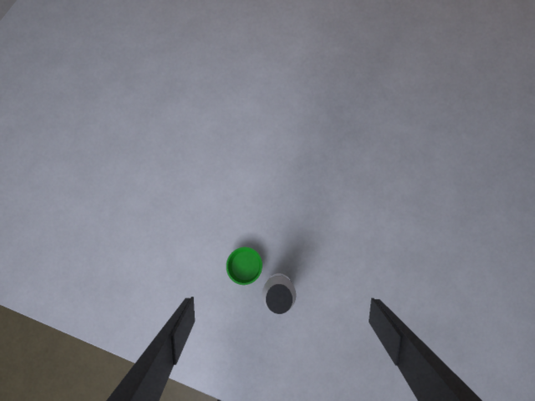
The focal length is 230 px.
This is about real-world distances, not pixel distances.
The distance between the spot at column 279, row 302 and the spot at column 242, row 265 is 13.7 centimetres.
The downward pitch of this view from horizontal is 75°.
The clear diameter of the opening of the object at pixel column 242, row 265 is 5.3 centimetres.
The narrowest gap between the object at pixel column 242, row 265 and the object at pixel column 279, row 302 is 1.4 centimetres.
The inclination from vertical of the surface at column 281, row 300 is 90°.
